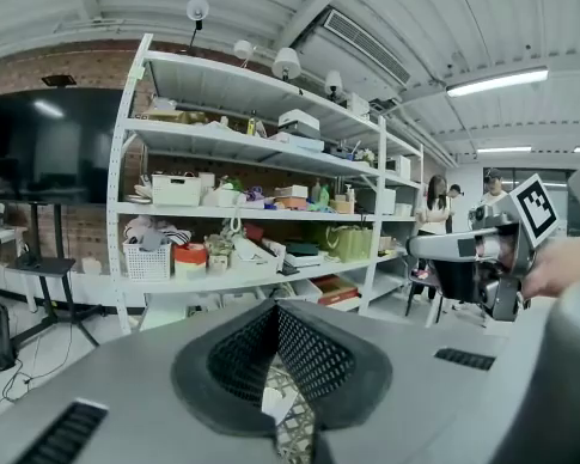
If I'm looking through this camera, how far away is the white metal shelving at [246, 145]?

93 cm, roughly.

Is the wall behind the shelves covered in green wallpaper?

No, the wall behind the shelves is brick with a reddish-brown colour.

Tell me the distance from the camera to the spot at [367, 99].

Estimated at 196 cm.

Please tell me the depth of the spot at [195, 290] as seen from the camera.

Approximately 92 cm.

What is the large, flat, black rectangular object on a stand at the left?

It is a large screen, like a television or display monitor.

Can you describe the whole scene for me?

This is an indoor room seen through a wide-angle camera, with dark gripper jaws in the foreground. A tall set of shelves holds baskets, boxes, lamps and many other items. A few people are standing in the background on the right, under bright ceiling lights.

Find the real distance, not the image one, between the white metal shelving at [246, 145] and the spot at [330, 268].

approx 108 cm

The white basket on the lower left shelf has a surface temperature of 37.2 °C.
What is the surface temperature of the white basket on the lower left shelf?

The white basket's surface temperature is 37.2 °C.

